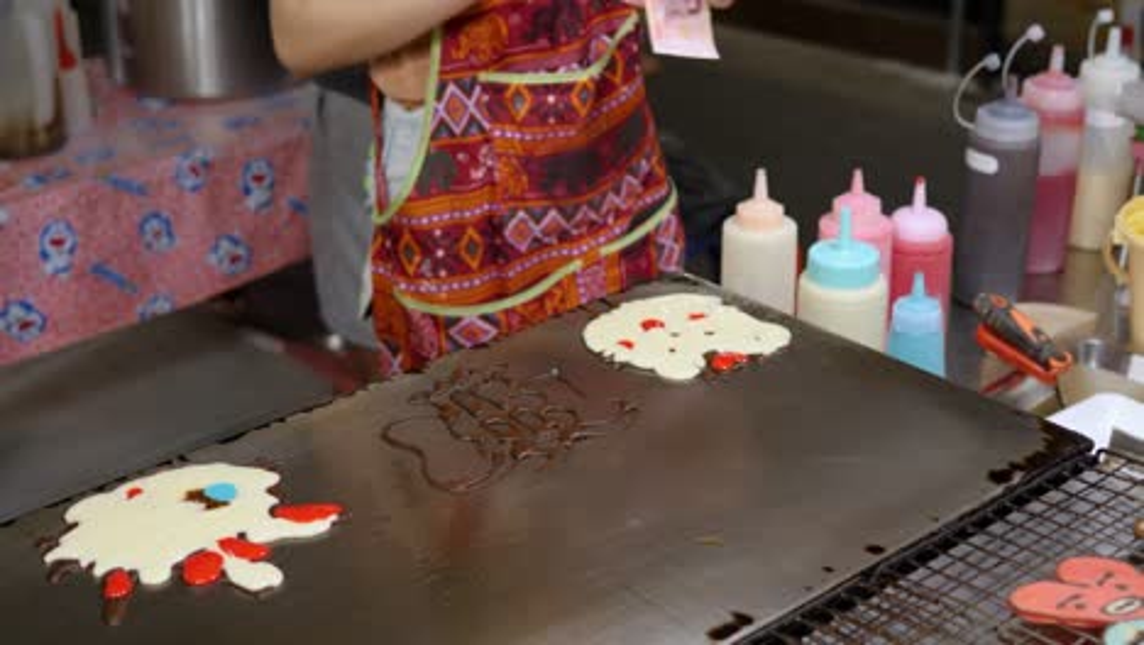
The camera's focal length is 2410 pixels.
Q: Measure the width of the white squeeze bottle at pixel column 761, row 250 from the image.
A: I'd estimate 0.07 m.
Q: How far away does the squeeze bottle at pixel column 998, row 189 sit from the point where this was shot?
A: 2.30 m.
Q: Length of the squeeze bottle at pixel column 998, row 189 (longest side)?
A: It's about 0.27 m long.
